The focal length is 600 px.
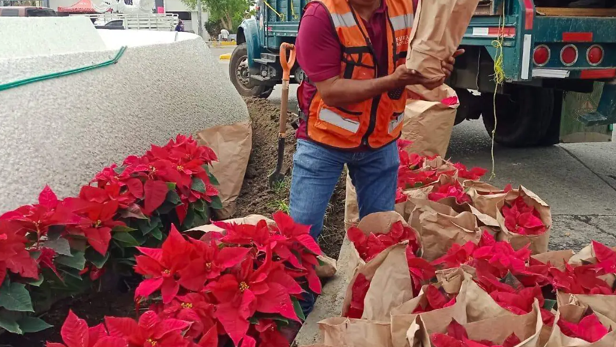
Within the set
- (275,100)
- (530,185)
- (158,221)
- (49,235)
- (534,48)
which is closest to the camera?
(49,235)

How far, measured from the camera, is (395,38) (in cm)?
228

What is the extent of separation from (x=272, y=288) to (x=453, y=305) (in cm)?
55

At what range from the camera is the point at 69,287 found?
2.22 meters

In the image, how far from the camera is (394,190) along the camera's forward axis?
2.62m

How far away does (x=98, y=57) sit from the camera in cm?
316

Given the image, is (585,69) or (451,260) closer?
(451,260)

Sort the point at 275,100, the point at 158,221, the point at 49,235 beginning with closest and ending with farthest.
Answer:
the point at 49,235 → the point at 158,221 → the point at 275,100

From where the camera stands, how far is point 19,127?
2568mm

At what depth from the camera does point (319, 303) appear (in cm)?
215

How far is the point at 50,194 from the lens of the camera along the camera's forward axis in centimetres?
222

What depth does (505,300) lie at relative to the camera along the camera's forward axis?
178 cm

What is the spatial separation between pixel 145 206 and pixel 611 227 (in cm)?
333

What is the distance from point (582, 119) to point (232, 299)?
12.8 ft

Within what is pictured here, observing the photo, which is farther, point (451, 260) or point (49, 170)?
point (49, 170)

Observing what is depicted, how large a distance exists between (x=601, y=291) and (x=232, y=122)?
2.99 metres

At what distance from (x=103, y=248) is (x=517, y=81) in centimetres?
334

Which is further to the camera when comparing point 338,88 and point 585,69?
point 585,69

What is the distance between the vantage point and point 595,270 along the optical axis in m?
2.03

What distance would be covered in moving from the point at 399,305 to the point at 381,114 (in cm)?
81

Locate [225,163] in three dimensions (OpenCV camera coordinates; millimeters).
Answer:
(-512, -61, 3753)

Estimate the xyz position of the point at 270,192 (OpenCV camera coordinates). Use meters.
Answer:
(-0.26, 0.13, 4.19)

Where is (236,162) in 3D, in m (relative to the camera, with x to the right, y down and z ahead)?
(-0.44, -0.07, 3.77)
